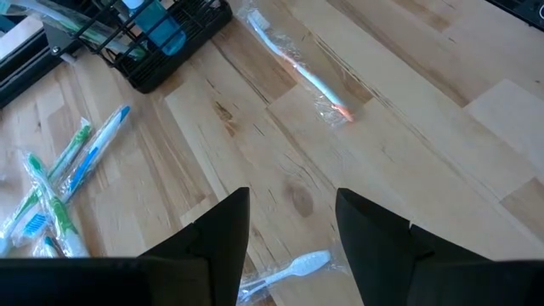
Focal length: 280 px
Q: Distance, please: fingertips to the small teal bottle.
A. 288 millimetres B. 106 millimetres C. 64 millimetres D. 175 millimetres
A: A.
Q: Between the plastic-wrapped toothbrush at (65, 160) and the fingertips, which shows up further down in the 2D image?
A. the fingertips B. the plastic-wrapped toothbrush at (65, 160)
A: A.
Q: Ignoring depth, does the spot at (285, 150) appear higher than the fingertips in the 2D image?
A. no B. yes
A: B.
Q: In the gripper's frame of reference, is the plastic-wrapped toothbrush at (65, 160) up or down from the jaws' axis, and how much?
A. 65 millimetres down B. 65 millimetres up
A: A.
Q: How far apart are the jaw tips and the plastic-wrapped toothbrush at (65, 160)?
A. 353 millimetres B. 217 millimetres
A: A.
